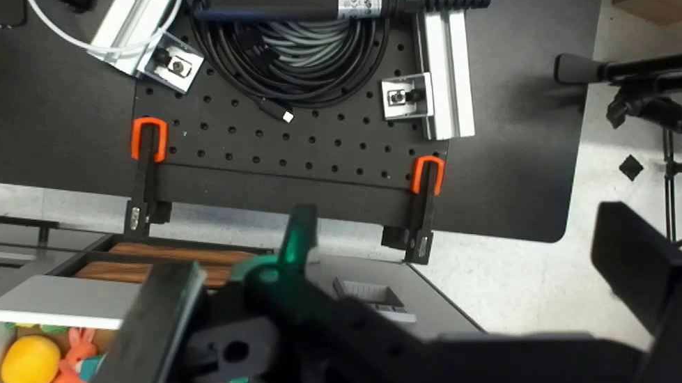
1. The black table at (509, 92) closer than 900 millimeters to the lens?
yes
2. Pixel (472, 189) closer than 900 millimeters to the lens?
yes
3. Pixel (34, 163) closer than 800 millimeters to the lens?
yes
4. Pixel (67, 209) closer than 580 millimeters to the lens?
no
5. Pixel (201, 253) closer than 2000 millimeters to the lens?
yes
